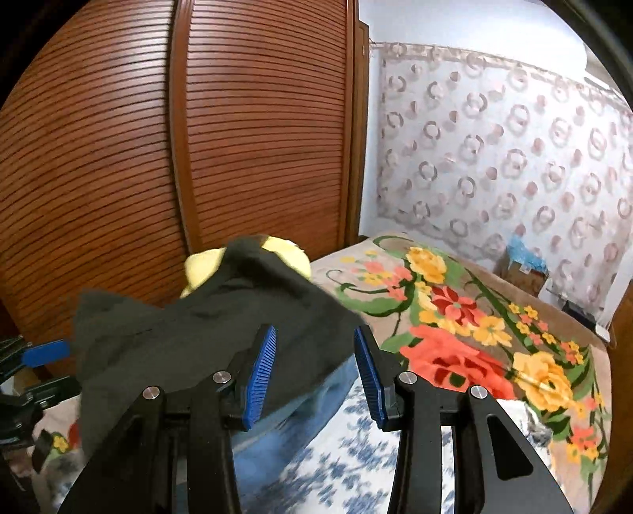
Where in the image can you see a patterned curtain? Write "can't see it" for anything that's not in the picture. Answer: (x=514, y=165)
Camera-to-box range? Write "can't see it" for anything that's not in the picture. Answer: About 108.9 cm from the camera.
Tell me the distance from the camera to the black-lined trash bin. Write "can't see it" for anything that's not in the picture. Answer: can't see it
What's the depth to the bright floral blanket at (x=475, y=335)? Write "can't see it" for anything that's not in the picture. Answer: I'd say 67.0 cm.
